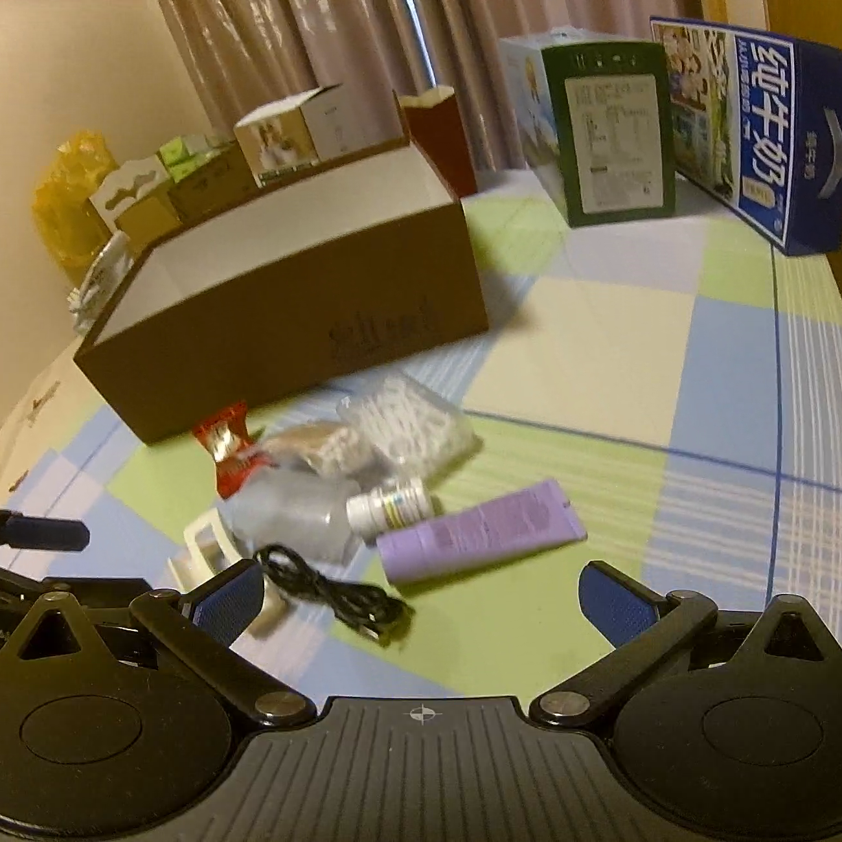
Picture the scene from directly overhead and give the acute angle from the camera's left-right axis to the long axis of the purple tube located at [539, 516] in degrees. about 15 deg
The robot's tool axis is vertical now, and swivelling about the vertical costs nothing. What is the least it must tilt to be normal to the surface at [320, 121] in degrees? about 89 deg
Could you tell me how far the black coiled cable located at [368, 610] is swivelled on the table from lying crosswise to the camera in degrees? about 29 deg
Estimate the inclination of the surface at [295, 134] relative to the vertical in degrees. about 1 deg
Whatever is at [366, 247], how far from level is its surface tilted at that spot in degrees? about 89 deg
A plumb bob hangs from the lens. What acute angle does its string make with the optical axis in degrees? about 45 deg
